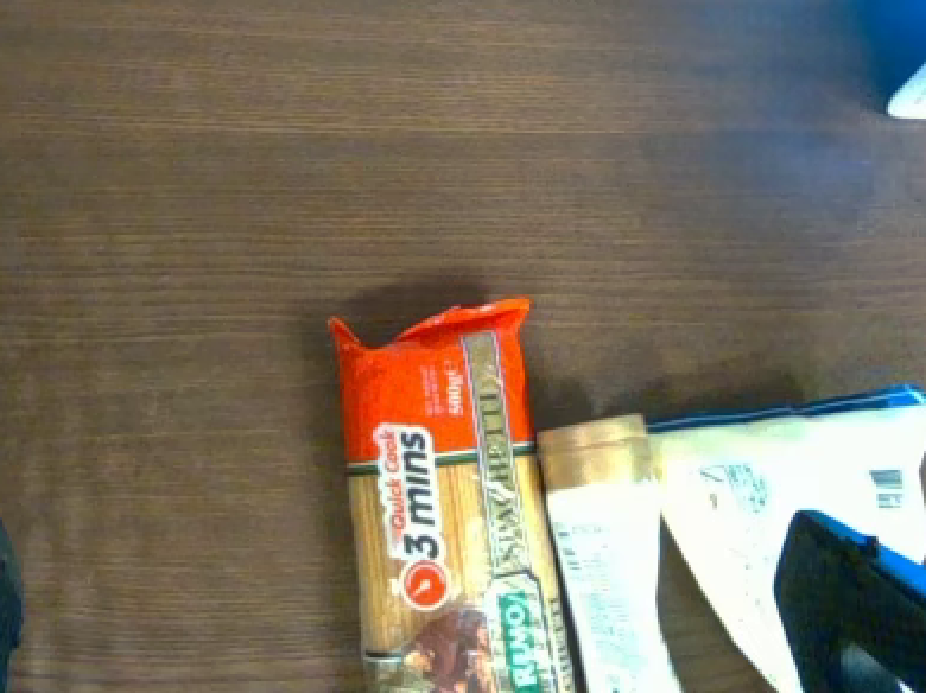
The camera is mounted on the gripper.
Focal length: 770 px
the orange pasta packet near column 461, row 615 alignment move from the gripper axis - 24 mm to the right and 185 mm down
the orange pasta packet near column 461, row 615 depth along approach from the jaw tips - 151 mm
